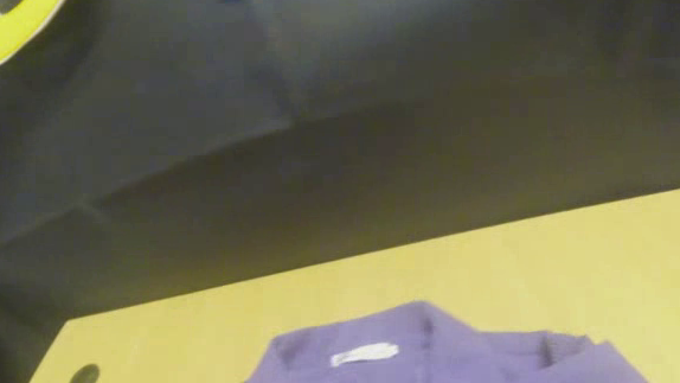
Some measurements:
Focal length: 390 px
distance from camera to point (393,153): 37.5 cm
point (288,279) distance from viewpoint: 40.0 cm
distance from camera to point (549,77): 33.5 cm
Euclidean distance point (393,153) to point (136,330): 36.8 cm
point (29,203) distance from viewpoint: 36.9 cm
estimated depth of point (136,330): 37.4 cm
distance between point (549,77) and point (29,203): 61.7 cm
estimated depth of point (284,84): 33.4 cm
